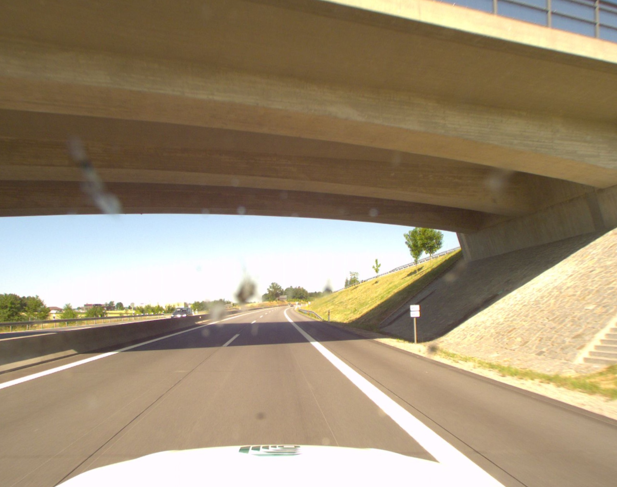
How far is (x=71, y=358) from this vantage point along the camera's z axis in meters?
10.2

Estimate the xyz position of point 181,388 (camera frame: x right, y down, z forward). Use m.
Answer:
(-2.35, 2.63, 6.43)

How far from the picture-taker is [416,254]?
59430mm

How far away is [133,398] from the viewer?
5.67m

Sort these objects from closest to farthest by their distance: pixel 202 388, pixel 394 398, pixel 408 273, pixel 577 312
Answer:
pixel 394 398
pixel 202 388
pixel 577 312
pixel 408 273

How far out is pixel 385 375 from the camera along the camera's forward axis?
26.5 feet

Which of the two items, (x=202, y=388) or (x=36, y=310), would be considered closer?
(x=202, y=388)

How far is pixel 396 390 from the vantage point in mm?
6512

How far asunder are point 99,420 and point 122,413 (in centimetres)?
36

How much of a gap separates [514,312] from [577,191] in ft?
25.6

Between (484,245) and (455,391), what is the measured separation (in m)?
24.3

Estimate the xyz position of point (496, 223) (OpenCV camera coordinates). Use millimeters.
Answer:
(12013, -1059, 26781)

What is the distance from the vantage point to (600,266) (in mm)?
15641

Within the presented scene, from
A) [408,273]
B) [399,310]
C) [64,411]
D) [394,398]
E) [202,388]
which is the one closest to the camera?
[64,411]

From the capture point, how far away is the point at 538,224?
23.2 m

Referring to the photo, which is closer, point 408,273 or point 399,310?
point 399,310

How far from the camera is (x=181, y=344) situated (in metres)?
14.2

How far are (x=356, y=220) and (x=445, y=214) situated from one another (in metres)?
6.28

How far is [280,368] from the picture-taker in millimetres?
8830

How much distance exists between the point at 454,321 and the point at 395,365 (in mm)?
11877

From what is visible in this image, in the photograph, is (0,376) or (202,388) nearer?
(202,388)

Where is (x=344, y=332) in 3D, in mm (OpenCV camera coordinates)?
(1853, 4849, 20413)

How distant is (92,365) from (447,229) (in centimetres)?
2579
